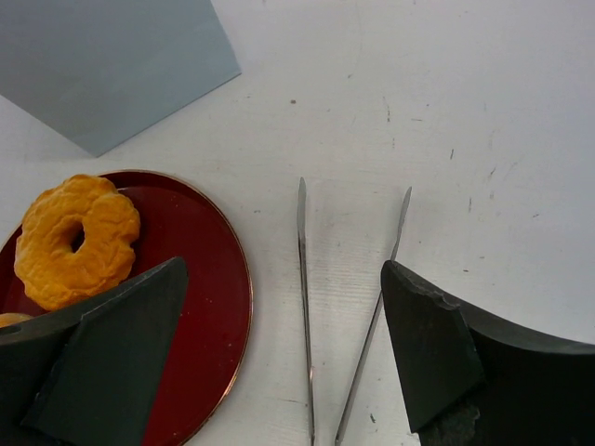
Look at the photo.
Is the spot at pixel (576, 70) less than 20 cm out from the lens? No
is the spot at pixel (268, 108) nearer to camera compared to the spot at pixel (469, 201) No
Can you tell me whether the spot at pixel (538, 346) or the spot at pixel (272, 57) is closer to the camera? spot at pixel (538, 346)
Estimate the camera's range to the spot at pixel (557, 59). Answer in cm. 40.7
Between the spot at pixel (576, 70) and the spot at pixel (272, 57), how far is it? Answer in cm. 34.9
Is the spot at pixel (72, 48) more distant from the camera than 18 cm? Yes
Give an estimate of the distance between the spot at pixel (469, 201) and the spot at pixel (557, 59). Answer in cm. 20.2
